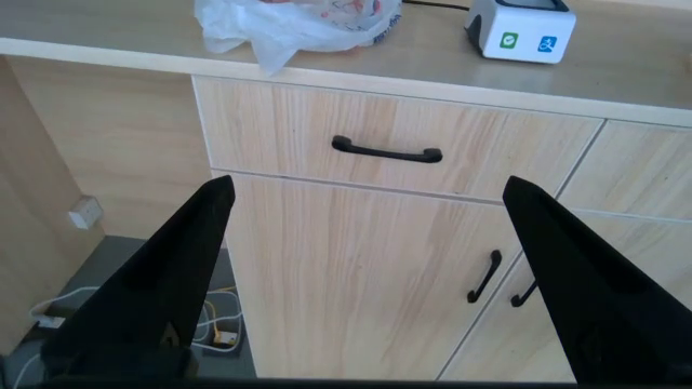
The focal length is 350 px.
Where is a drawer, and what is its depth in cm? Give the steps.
Location: (323, 119)
Opposite edges: (203, 121), (573, 162)
Span in the image = √((573 − 203)² + (162 − 121)²) = 372 px
True span ≈ 42.7 cm
Distance from the camera = focal length × true span / span in the image = 350 × 42.7 / 372 = 40.2 cm
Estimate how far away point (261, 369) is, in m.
0.905
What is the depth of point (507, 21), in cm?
38.9
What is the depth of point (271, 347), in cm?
81.0
